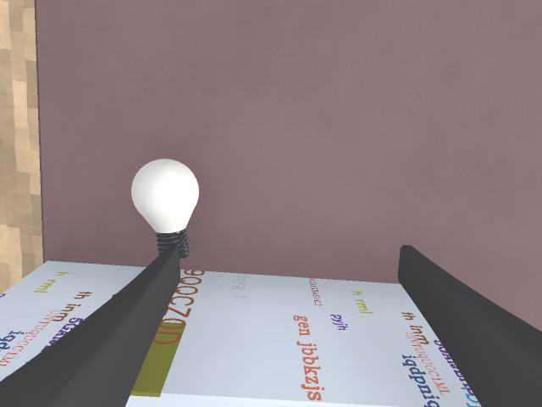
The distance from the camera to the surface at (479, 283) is 0.20 meters.
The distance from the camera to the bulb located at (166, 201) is 0.16 meters.
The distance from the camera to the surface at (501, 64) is 0.17 meters.
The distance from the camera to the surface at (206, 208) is 0.19 meters.
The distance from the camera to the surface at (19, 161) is 1.03 meters.
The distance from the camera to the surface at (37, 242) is 1.09 meters.
